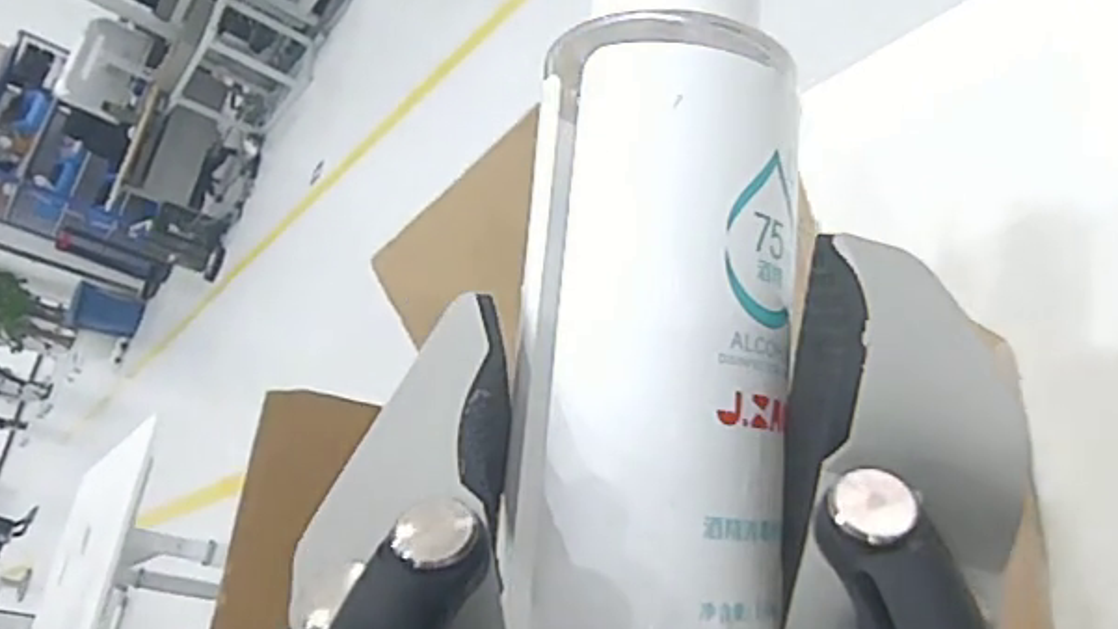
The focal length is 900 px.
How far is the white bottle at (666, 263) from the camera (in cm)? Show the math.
Actual size ≈ 3.5 cm
Opposite edges: (527, 257), (795, 270)
Size in pixels = √((795 - 527)² + (270 - 257)²) = 268 px
Depth = focal length × actual size / size in pixels = 900 × 3.5 / 268 = 11.8 cm
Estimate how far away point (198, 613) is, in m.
3.178
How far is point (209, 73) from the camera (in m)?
5.710
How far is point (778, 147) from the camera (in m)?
0.120
